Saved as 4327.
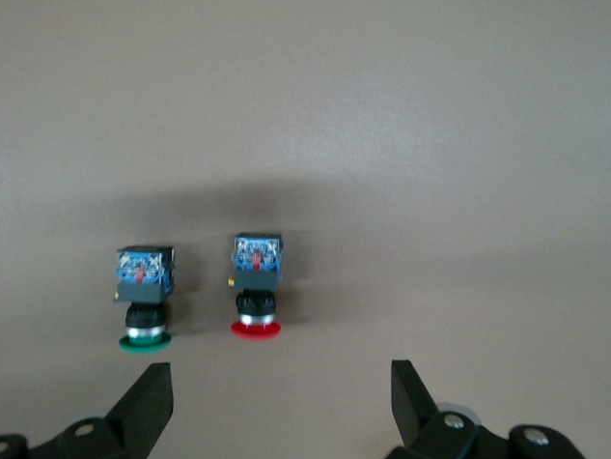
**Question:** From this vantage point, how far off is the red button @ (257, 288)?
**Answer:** approx. 275 mm

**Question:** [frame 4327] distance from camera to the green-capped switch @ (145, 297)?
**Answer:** approx. 281 mm

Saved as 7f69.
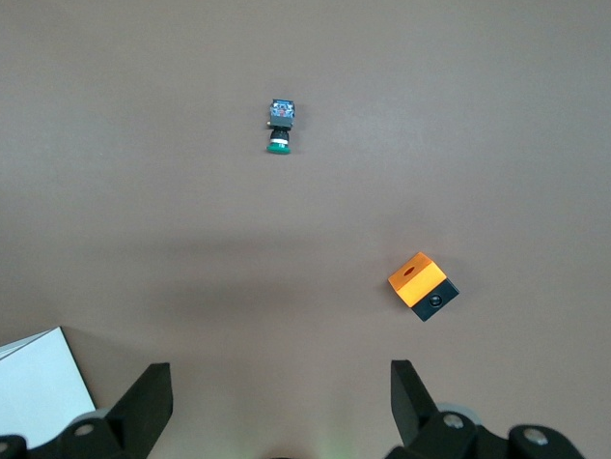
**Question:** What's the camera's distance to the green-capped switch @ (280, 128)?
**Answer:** approx. 586 mm

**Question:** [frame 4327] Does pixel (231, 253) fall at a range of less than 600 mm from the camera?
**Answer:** yep

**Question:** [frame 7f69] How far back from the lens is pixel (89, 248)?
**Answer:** approx. 644 mm

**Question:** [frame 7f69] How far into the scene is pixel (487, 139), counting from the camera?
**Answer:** approx. 595 mm

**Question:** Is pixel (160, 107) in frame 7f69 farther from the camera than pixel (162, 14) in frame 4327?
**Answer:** yep

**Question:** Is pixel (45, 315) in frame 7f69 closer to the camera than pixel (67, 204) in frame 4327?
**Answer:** nope

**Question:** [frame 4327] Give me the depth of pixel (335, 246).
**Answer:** approx. 302 mm

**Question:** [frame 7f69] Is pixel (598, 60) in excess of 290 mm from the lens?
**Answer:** yep

